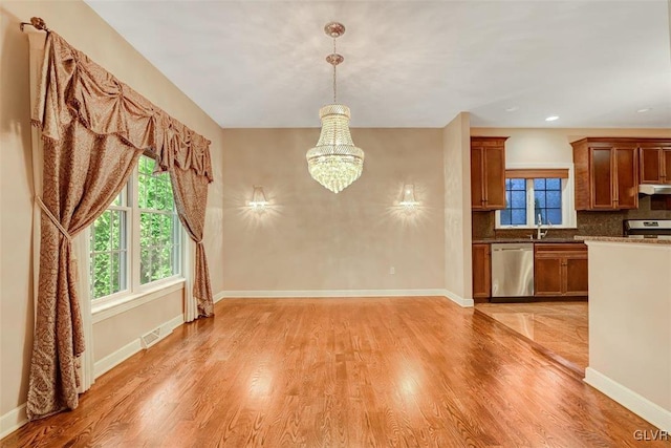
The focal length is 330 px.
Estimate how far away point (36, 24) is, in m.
2.037
